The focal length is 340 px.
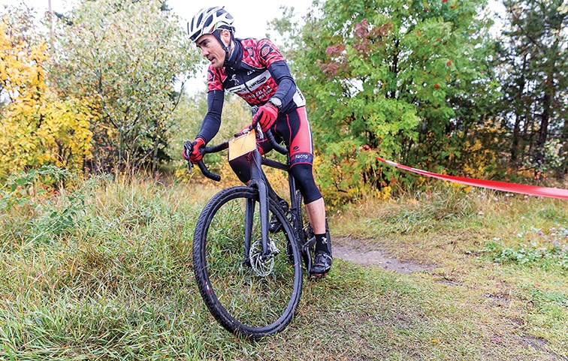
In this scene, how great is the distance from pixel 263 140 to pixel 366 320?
4.49 ft

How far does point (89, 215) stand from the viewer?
290cm

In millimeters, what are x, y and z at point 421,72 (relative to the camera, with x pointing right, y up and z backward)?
(2216, 1739, -5426)

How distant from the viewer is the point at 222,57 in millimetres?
2197

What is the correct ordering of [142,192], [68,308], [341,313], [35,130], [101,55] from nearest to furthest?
[68,308] < [341,313] < [142,192] < [35,130] < [101,55]

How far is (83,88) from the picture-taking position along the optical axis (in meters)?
6.93

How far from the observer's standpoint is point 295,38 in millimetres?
7359

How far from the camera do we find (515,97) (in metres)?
6.07

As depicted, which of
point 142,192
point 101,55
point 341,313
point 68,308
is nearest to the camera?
point 68,308

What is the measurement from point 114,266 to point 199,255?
890 millimetres

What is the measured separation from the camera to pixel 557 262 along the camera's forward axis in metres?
3.15

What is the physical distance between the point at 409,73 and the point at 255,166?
432 cm

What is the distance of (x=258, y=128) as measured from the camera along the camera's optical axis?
6.53 ft

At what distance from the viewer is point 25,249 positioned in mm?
2523

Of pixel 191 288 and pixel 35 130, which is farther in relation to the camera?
pixel 35 130

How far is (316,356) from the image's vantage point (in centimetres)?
176

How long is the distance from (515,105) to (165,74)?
7044 millimetres

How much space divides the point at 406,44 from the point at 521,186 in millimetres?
3412

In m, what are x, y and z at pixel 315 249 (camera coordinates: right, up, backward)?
(0.23, -0.52, -2.54)

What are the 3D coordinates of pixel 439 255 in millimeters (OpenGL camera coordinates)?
(1668, -808, -3629)

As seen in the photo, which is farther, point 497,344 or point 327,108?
point 327,108

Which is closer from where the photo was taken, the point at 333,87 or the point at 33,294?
the point at 33,294

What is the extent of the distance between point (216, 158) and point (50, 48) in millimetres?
9258
